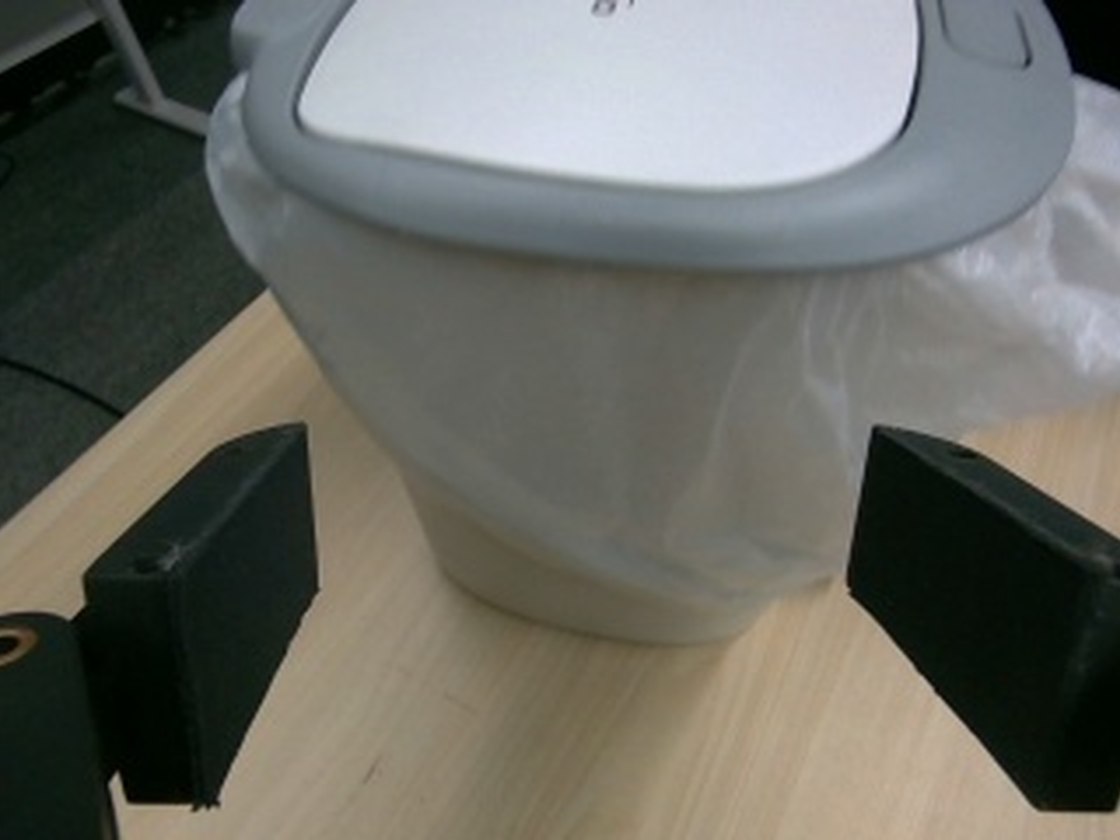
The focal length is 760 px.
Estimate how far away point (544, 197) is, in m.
0.16
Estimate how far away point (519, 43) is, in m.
0.20
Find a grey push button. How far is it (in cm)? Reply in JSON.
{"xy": [1006, 43], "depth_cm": 18.9}
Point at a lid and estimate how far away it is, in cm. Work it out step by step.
Location: (778, 134)
Edges: (250, 134), (1072, 134)
Span in the image = 1072 - 250 = 822 px
Actual span ≈ 19.0 cm
Distance = focal length * actual span / span in the image = 760 * 19.0 / 822 = 17.6 cm
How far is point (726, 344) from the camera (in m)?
0.17
